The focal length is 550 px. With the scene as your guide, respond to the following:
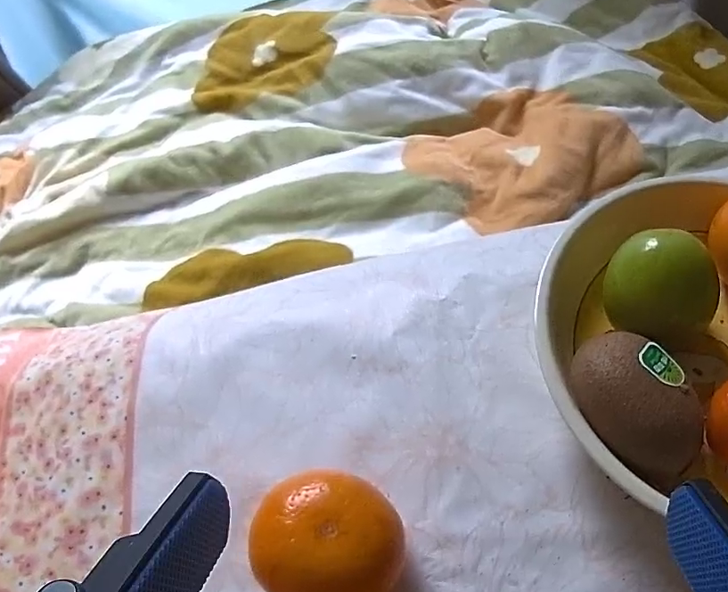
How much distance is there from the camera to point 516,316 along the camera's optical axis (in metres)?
0.26

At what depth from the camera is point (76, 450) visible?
0.27 m

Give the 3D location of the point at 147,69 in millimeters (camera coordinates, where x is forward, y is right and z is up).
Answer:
(919, -420, 425)

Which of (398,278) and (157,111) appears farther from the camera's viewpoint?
(157,111)

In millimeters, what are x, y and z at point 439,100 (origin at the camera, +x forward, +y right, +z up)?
(676, 92, 255)

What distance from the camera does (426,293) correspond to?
11.15 inches

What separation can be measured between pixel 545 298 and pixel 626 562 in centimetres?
11.6

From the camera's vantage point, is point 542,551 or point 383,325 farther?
point 383,325

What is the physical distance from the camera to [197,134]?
2.471ft

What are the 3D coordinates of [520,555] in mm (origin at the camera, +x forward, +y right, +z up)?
(191, 59, -102)

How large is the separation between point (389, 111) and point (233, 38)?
0.37 meters

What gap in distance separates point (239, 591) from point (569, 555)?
5.44 inches

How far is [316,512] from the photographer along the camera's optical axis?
0.583 feet

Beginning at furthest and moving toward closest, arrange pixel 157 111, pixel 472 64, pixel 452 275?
pixel 157 111, pixel 472 64, pixel 452 275

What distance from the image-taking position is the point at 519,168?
58.5 cm

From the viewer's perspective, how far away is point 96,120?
865 millimetres

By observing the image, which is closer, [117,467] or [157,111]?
[117,467]

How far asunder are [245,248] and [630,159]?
17.51 inches

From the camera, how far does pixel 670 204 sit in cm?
25.5

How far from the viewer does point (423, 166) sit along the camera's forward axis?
60.9 cm

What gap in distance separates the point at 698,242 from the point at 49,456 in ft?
1.15

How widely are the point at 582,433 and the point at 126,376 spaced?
242 mm

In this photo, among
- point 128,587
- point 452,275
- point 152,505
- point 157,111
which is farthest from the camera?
point 157,111
